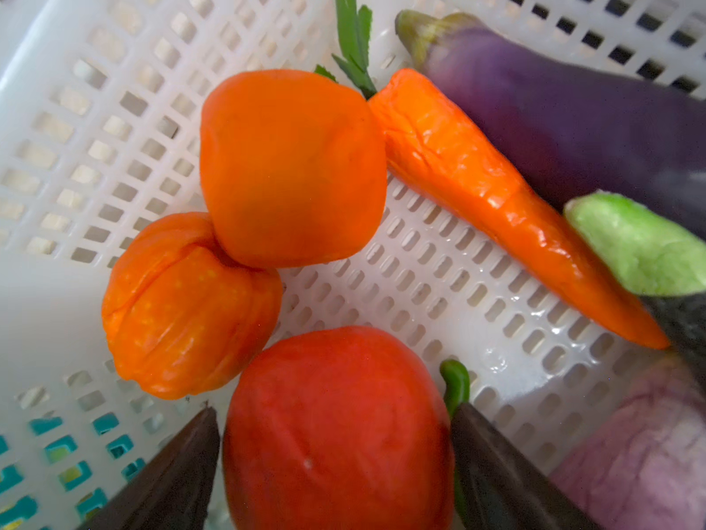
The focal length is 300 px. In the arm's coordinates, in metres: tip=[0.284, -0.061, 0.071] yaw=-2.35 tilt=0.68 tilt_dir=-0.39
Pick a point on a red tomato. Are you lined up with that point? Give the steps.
Red tomato: pixel (336, 441)
Spot straight below the gripper: (331, 421)
Error right in the image ≈ 0.007 m
Error up in the image ≈ 0.003 m
Image right, in the arm's axes = (cos(yaw), sin(yaw)) = (cos(-2.35), sin(-2.35)) = (-0.703, -0.711)
Image up, in the arm's axes = (-sin(yaw), cos(yaw)) = (0.711, -0.703)
Move = error right × image right + error up × image up = 0.007 × (-0.703, -0.711) + 0.003 × (0.711, -0.703) = (-0.003, -0.007) m
New position = tip + move = (0.284, -0.061) + (-0.003, -0.007) = (0.281, -0.068) m
Length of the move = √((-0.003)² + (-0.007)²) = 0.008 m
Lined up (within 0.02 m)? 0.008 < 0.02, so yes
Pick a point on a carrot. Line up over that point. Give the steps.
Carrot: pixel (496, 198)
Spot straight below the gripper: (331, 421)
Error right in the image ≈ 0.058 m
Error up in the image ≈ 0.071 m
Image right, in the arm's axes = (cos(yaw), sin(yaw)) = (cos(-2.35), sin(-2.35)) = (-0.703, -0.711)
Image up, in the arm's axes = (-sin(yaw), cos(yaw)) = (0.711, -0.703)
Move = error right × image right + error up × image up = 0.058 × (-0.703, -0.711) + 0.071 × (0.711, -0.703) = (0.010, -0.091) m
New position = tip + move = (0.284, -0.061) + (0.010, -0.091) = (0.294, -0.152) m
Length of the move = √(0.010² + (-0.091)²) = 0.092 m
Already lined up (within 0.02 m)? 0.092 ≥ 0.02, so no
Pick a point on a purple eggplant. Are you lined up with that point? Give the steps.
Purple eggplant: pixel (588, 119)
Spot straight below the gripper: (331, 421)
Error right in the image ≈ 0.083 m
Error up in the image ≈ 0.088 m
Image right, in the arm's axes = (cos(yaw), sin(yaw)) = (cos(-2.35), sin(-2.35)) = (-0.703, -0.711)
Image up, in the arm's axes = (-sin(yaw), cos(yaw)) = (0.711, -0.703)
Move = error right × image right + error up × image up = 0.083 × (-0.703, -0.711) + 0.088 × (0.711, -0.703) = (0.004, -0.121) m
New position = tip + move = (0.284, -0.061) + (0.004, -0.121) = (0.288, -0.182) m
Length of the move = √(0.004² + (-0.121)²) = 0.121 m
Lined up (within 0.02 m)? 0.121 ≥ 0.02, so no
